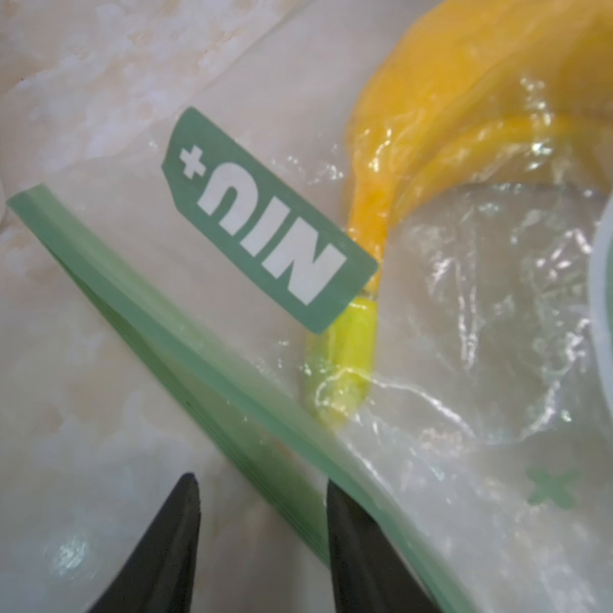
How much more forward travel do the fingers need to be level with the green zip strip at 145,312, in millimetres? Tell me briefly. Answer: 47 millimetres along the approach axis.
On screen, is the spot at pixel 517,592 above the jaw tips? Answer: No.
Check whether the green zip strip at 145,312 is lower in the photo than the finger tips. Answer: No.
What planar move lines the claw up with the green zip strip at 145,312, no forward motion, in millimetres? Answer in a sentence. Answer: Move 43 millimetres to the left and 27 millimetres up.
